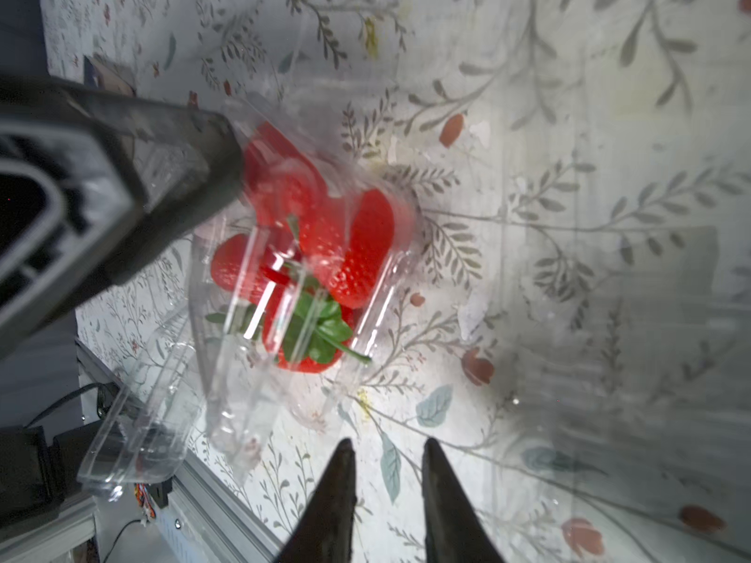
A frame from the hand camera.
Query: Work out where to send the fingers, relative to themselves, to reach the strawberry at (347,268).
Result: The strawberry at (347,268) is 1.5 cm to the left, 4.4 cm up and 3.0 cm forward.
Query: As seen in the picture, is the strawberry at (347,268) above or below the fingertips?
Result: The strawberry at (347,268) appears above the fingertips in the picture.
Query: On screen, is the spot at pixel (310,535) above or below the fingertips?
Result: In the frame, the spot at pixel (310,535) is below the fingertips.
